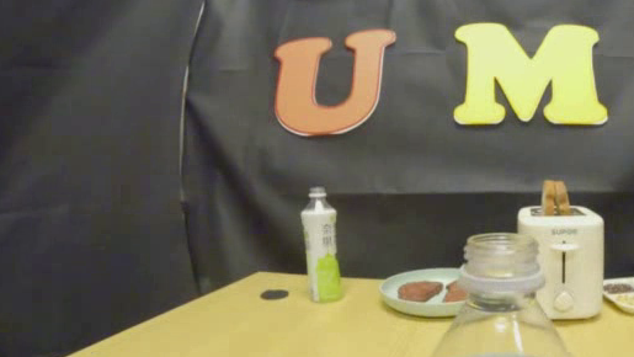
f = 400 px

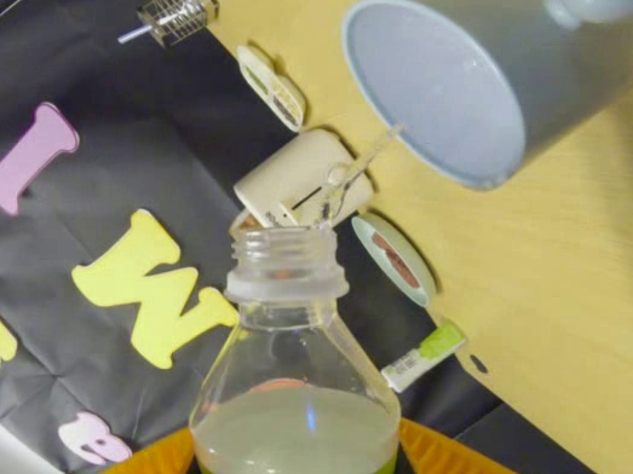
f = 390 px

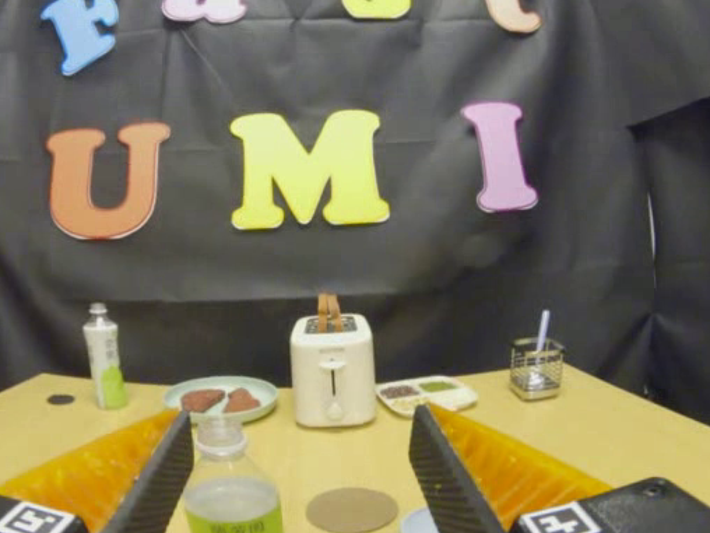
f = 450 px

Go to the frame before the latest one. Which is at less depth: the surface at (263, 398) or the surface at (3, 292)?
The surface at (263, 398)
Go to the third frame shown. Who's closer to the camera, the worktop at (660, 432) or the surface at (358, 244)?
The worktop at (660, 432)
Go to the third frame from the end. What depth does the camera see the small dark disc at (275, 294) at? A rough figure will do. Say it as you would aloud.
Seventy centimetres
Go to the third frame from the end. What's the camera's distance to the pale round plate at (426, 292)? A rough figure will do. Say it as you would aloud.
Fifty-nine centimetres
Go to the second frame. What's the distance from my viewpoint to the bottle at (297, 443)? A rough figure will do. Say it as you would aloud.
Eight centimetres
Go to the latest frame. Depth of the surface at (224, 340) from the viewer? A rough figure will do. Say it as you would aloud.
Eighty-eight centimetres
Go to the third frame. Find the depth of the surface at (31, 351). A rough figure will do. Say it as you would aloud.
Eighty-two centimetres
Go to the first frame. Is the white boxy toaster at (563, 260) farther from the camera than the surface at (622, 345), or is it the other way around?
The white boxy toaster at (563, 260)
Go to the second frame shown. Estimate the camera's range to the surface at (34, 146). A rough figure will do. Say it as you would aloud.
Sixty-seven centimetres
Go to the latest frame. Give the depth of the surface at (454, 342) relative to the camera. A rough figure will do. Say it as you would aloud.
Ninety-four centimetres
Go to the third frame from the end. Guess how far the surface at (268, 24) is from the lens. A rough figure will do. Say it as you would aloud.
One hundred one centimetres
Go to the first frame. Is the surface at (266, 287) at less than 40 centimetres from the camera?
No
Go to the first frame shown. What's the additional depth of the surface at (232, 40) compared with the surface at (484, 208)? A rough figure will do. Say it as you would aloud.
Twenty-eight centimetres
